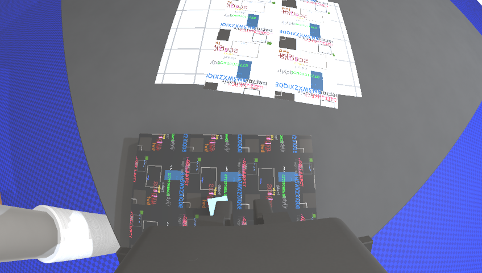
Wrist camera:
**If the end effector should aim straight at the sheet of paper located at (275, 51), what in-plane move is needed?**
6.0 cm right and 16.4 cm up.

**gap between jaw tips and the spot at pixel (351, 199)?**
About 21.7 cm.

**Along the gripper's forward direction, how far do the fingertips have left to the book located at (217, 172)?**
Roughly 13.8 cm.

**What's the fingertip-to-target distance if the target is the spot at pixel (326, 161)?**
Estimated at 20.7 cm.

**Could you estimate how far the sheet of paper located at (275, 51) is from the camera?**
It's 38.6 cm away.

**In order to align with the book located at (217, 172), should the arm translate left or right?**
left

